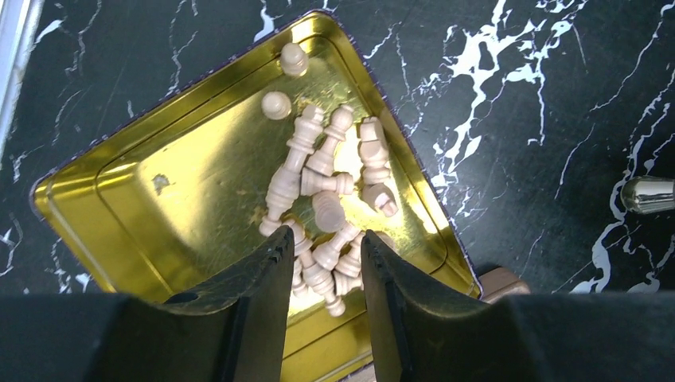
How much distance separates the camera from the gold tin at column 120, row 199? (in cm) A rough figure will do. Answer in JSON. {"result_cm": 21}
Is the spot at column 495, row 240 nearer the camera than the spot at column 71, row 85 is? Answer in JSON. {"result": false}
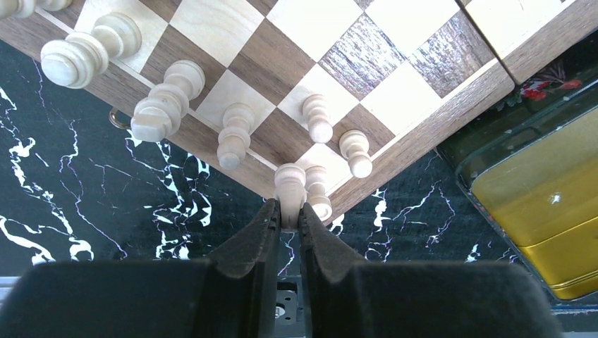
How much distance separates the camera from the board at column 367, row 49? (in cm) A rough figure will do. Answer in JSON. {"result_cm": 14}
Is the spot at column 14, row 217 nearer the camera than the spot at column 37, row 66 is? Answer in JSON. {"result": false}
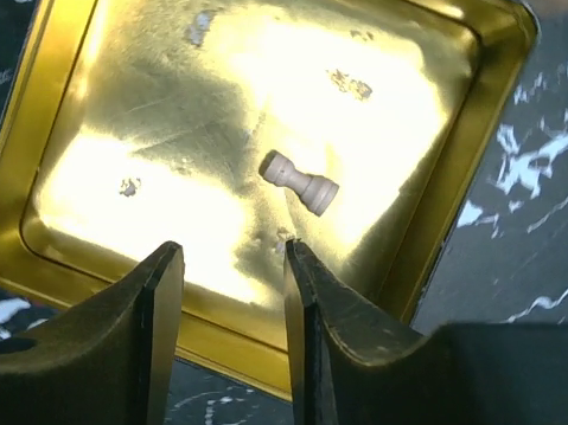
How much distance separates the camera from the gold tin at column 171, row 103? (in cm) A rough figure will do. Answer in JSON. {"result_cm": 23}
